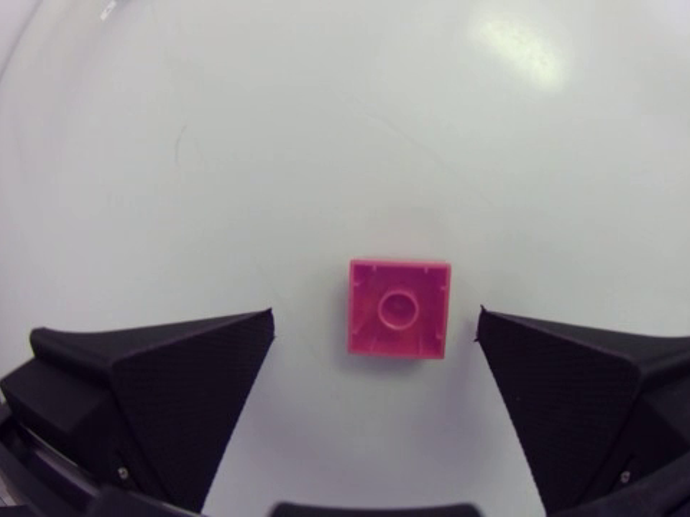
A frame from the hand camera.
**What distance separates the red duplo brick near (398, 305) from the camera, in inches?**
Roughly 4.4 in.

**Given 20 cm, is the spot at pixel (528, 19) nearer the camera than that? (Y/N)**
Y

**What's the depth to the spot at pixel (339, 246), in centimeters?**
Roughly 12.7 cm from the viewpoint.

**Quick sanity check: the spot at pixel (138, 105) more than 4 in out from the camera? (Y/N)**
Y

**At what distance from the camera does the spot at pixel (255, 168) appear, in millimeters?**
132 mm from the camera.

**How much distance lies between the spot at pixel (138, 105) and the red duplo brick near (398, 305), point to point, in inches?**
Around 7.0 in, point to point.

